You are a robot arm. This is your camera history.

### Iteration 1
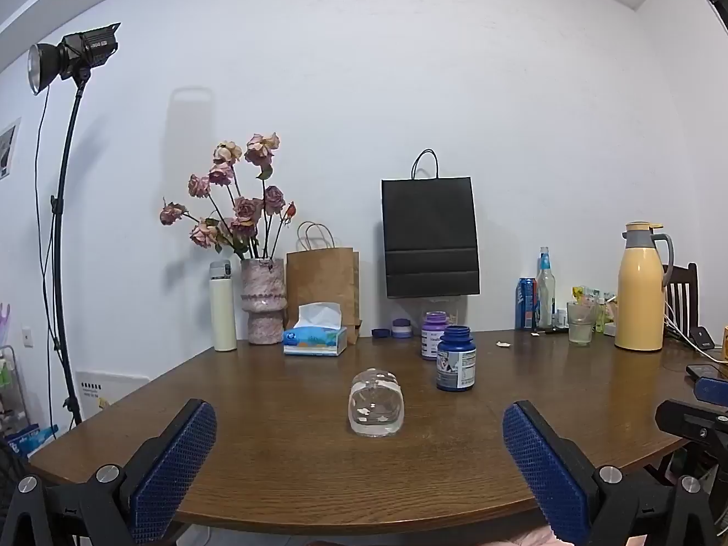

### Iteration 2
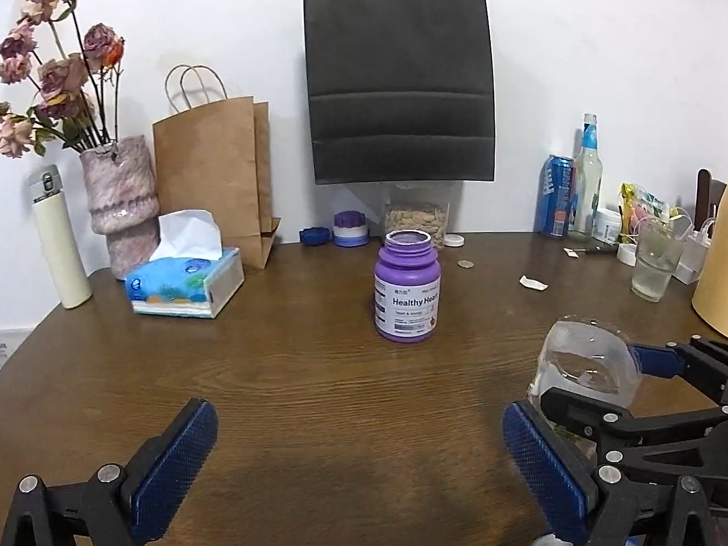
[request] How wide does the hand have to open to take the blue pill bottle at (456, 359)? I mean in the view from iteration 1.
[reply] Best guess: 6.3 centimetres.
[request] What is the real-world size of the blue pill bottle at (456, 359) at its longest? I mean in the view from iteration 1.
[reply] 10.5 centimetres.
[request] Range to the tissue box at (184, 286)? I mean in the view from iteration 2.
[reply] I'd estimate 35.9 centimetres.
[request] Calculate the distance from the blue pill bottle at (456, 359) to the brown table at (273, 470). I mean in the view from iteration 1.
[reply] My estimate is 32.0 centimetres.
